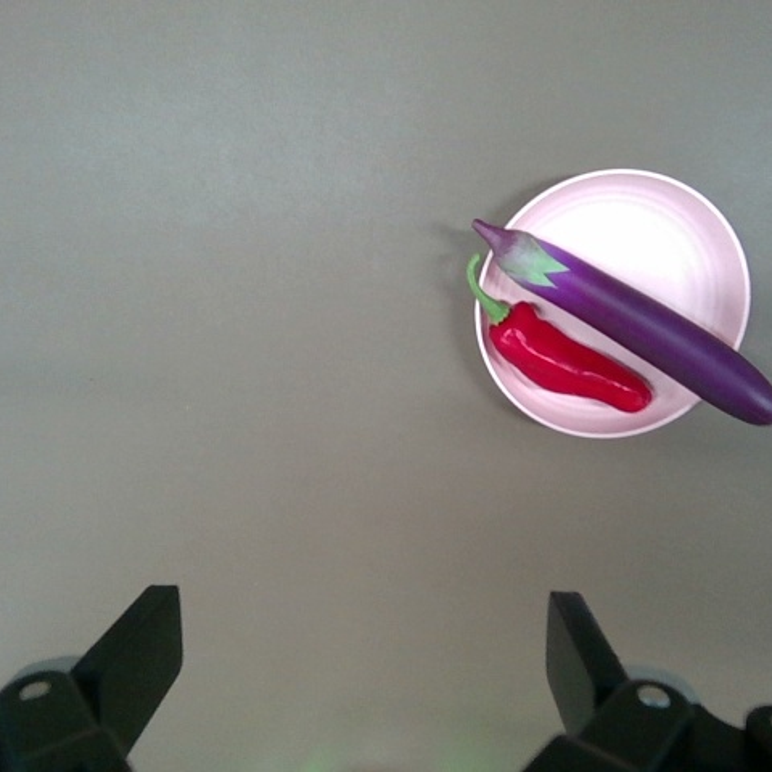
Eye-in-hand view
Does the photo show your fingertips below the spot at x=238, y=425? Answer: Yes.
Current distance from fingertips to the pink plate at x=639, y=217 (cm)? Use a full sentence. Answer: From the fingertips, the distance to the pink plate at x=639, y=217 comes to 39.3 centimetres.
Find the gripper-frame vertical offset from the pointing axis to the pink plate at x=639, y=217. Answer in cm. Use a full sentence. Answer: For the arm to point straight at the pink plate at x=639, y=217, its up/down shift in the tool frame is 16.4 centimetres up.
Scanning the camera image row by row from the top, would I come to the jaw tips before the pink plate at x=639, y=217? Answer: No.
